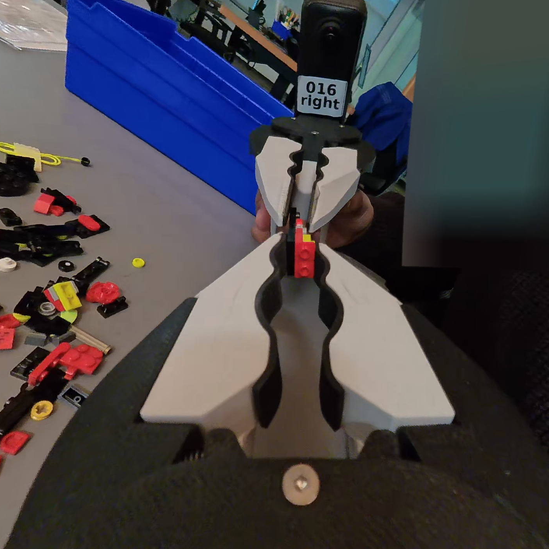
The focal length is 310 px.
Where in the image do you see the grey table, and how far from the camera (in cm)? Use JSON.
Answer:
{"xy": [175, 213], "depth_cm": 32.4}

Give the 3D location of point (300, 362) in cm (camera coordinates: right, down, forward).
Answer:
(2.3, 7.5, 26.4)

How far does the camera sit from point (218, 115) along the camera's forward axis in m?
0.350

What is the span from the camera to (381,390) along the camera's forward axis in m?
0.067

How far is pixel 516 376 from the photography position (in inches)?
5.95

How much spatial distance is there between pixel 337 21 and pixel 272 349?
234mm

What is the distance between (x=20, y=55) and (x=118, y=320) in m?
0.382

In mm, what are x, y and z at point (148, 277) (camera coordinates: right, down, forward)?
(-93, 2, 248)

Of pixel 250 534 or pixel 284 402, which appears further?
pixel 284 402

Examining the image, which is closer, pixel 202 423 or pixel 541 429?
pixel 202 423

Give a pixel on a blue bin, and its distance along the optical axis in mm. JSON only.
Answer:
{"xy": [159, 92], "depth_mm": 355}

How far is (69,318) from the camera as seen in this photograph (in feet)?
0.628

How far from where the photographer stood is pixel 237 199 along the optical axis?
0.404 meters

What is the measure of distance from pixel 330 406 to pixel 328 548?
0.033 m

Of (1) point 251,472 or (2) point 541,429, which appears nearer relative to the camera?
(1) point 251,472

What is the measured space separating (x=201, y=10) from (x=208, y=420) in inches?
180.03

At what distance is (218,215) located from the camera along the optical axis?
1.196ft

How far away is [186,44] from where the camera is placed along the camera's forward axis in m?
0.498

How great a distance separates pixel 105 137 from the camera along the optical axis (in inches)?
14.09
